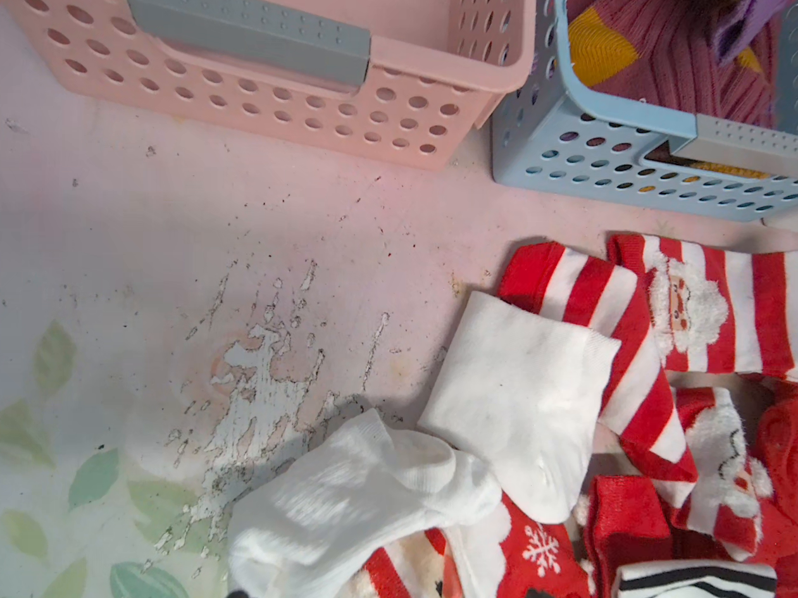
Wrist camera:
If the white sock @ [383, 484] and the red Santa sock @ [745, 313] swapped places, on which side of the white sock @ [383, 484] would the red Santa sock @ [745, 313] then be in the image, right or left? left
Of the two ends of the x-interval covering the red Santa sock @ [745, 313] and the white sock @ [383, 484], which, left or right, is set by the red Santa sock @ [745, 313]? right
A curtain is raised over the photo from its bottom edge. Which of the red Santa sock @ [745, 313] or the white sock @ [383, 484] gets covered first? the white sock
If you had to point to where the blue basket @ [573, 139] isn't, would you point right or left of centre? left
